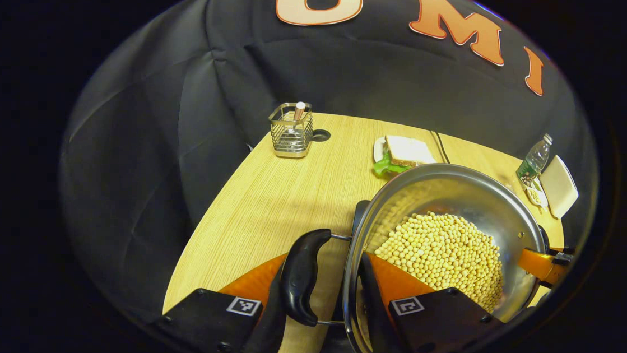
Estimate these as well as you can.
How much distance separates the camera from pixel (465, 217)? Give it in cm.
18.0 cm.
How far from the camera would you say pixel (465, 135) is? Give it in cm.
About 40.1 cm from the camera.
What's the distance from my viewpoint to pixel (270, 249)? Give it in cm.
Estimated at 24.2 cm.
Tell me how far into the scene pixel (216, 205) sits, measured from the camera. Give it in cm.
Approximately 30.8 cm.
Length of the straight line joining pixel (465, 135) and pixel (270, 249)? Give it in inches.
Close to 24.7 in.
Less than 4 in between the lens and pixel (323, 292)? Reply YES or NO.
NO.
